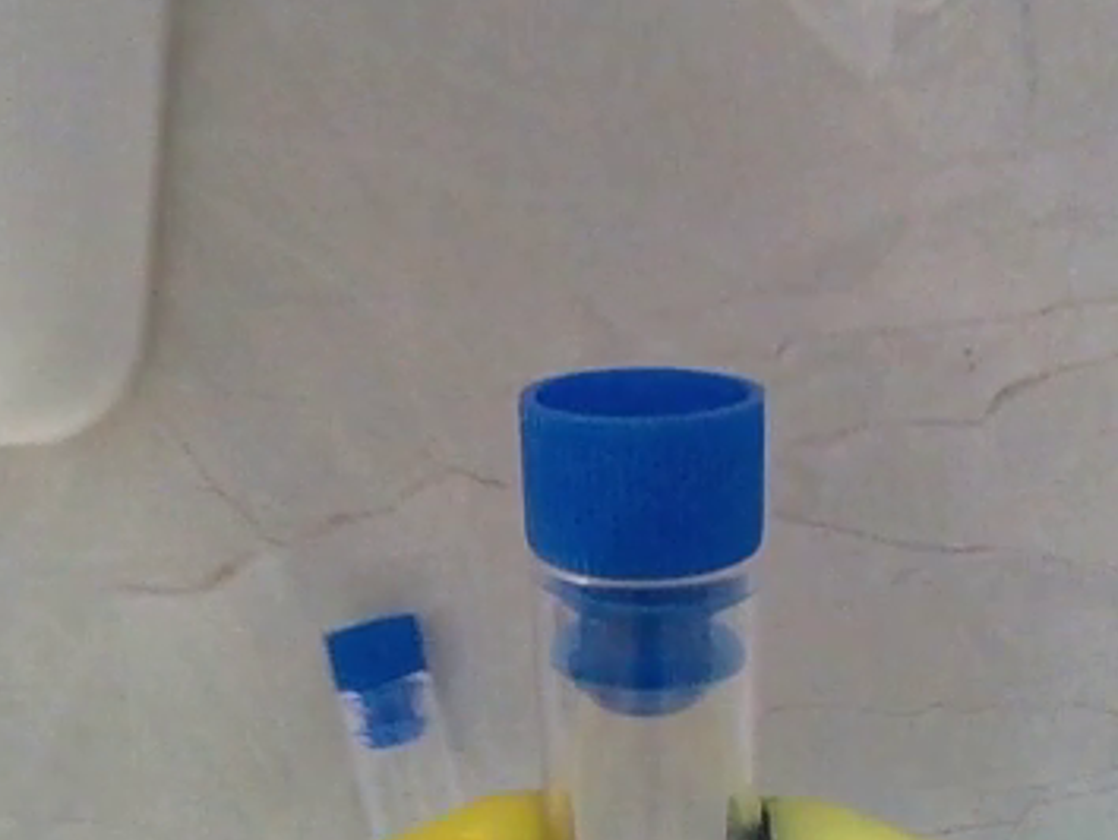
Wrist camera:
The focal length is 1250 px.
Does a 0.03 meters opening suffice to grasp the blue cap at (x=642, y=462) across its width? Yes
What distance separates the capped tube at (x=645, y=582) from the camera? 7.6 centimeters
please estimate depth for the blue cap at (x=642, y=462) 7.5 centimeters
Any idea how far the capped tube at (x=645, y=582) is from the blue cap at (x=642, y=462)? 0.8 centimeters
